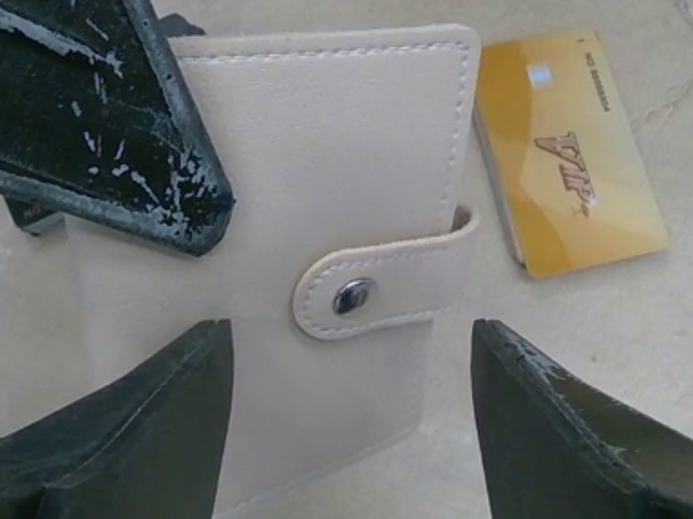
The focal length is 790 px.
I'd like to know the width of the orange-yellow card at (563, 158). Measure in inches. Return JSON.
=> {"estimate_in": 2.2}
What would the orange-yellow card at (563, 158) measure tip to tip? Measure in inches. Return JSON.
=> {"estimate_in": 3.6}
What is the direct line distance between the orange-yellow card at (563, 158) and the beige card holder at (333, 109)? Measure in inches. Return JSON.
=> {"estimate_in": 6.7}
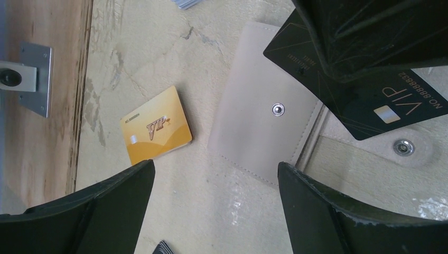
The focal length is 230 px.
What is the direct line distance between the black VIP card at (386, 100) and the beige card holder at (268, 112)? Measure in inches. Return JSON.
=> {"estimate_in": 2.8}
